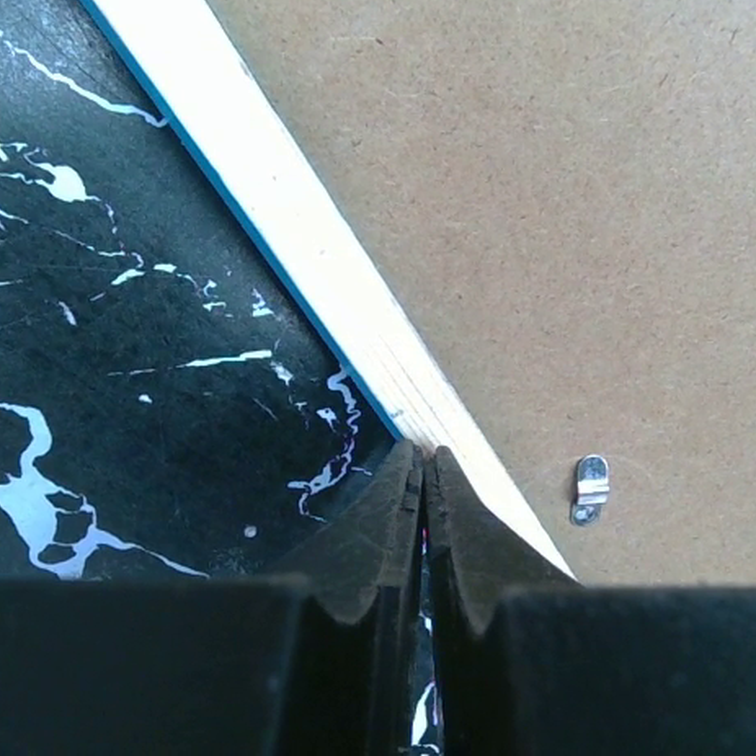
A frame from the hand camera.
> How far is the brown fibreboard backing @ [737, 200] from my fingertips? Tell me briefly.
Close to 3.8 in.
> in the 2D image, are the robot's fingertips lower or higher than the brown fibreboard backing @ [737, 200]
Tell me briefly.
The robot's fingertips are lower in the 2D image.
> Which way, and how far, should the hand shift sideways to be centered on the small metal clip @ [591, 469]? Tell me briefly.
That's 1.8 in to the right.
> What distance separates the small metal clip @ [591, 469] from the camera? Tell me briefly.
The depth is 7.4 in.
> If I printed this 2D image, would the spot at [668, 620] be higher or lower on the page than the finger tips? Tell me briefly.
In the 2D image, the spot at [668, 620] appears lower than the finger tips.
